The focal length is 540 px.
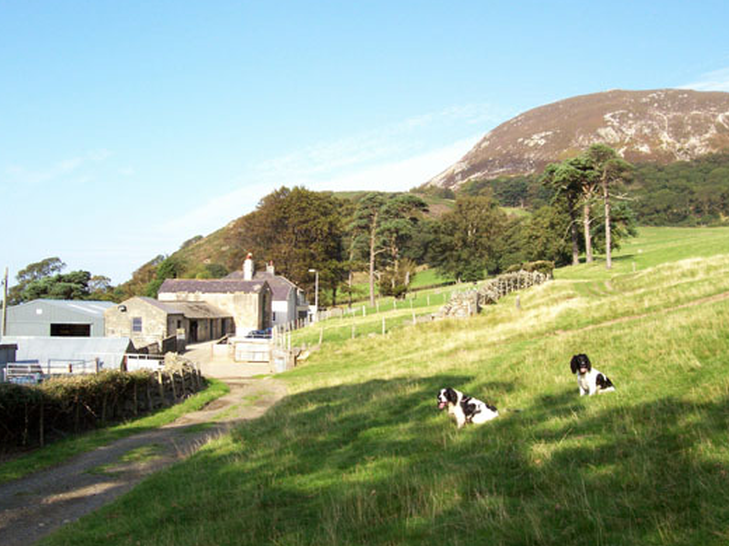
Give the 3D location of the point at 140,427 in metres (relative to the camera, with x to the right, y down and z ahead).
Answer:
(-8.73, 6.07, 21.22)

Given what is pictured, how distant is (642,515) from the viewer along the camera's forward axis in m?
4.95

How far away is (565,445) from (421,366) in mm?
15107

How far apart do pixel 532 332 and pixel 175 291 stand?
50.8 metres

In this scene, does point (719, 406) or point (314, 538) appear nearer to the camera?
point (314, 538)

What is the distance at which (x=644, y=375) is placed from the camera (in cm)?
1041

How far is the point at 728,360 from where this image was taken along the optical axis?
31.7 ft

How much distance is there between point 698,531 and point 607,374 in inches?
294

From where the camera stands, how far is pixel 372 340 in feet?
126

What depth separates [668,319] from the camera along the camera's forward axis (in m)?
15.4

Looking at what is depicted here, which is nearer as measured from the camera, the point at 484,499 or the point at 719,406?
the point at 484,499

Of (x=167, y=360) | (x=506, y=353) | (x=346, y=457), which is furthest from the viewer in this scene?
(x=167, y=360)

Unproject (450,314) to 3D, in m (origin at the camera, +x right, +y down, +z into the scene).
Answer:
(6.45, 3.11, 39.98)

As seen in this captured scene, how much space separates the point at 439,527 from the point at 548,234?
76.1 m

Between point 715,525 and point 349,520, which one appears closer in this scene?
point 715,525

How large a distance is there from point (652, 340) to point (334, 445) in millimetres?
8108

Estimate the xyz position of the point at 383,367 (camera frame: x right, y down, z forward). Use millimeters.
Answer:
(917, 4546, 25705)

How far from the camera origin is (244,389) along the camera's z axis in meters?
30.2

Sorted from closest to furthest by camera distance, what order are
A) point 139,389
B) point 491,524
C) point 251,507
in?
1. point 491,524
2. point 251,507
3. point 139,389

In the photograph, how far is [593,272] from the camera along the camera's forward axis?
51893 millimetres

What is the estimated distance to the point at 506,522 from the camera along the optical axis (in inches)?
209

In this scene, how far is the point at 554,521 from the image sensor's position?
5.17 m

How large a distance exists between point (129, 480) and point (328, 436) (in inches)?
200
